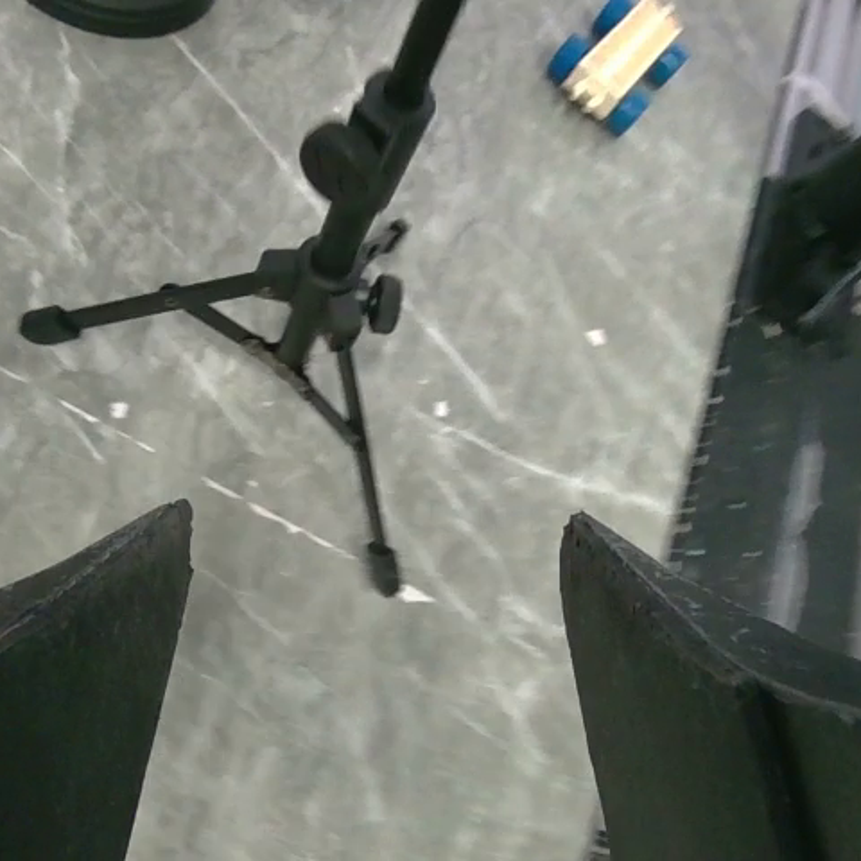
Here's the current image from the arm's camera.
Is the gripper pointing at the tripod stand near column 359, row 151 tightly enough, meaning within 50 millimetres? (yes/no)
=> yes
Project the fingertip-to-tripod stand near column 359, row 151 vector onto the approach axis: how long is it?
=> 92 millimetres
